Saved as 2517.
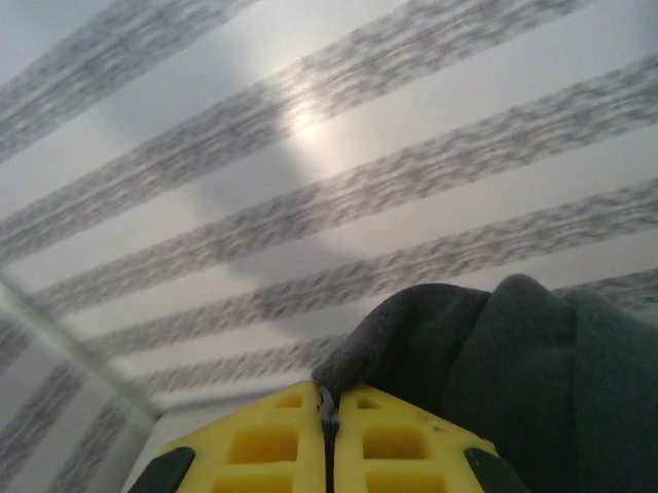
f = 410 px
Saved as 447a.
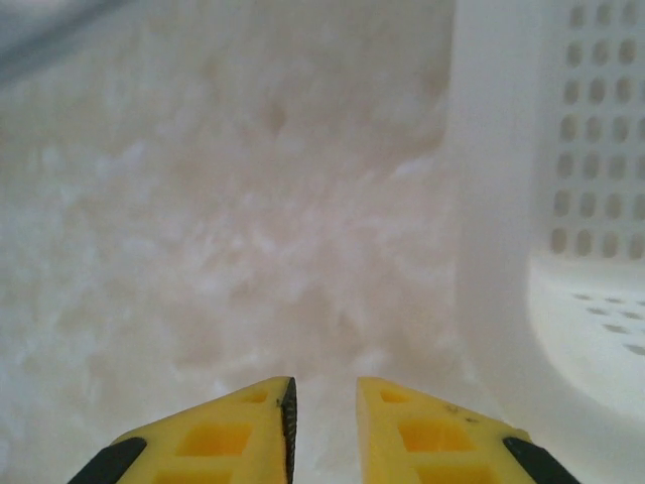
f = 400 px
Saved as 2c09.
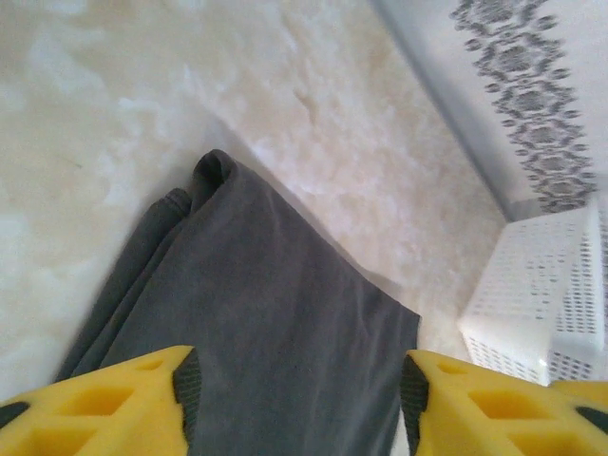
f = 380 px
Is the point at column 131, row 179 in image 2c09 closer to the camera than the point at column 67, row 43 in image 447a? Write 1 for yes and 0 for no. 1
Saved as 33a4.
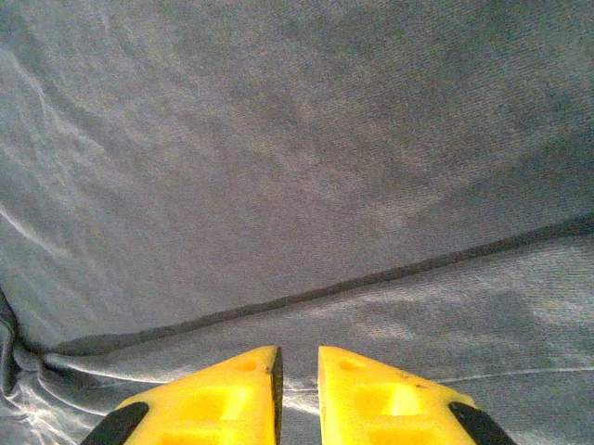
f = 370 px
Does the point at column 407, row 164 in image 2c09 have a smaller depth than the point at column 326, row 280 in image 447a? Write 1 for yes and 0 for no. 0
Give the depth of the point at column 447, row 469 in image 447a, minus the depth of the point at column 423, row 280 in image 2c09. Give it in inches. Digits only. -13.2
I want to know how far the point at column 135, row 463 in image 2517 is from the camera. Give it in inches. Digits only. 32.6
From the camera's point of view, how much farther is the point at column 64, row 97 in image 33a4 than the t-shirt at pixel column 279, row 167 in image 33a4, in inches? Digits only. 1.9
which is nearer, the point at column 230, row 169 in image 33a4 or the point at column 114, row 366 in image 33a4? point at column 230, row 169 in image 33a4
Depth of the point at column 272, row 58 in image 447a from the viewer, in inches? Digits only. 8.1
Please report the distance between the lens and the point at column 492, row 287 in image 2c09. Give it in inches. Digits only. 18.1
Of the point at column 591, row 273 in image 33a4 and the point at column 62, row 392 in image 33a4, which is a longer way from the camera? point at column 62, row 392 in image 33a4
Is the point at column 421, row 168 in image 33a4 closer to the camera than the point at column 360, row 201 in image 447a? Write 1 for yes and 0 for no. 1
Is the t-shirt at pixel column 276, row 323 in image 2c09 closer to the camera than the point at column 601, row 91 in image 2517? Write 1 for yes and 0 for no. 1
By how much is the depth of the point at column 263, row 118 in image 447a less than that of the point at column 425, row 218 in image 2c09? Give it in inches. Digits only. 7.1
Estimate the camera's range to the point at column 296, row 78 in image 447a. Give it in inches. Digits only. 7.9
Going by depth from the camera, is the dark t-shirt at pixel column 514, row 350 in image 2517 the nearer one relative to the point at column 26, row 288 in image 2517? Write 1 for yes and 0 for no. 1
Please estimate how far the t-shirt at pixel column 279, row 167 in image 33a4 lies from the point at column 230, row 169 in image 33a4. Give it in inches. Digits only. 1.0
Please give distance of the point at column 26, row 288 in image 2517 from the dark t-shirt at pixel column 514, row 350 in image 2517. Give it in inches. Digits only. 34.6
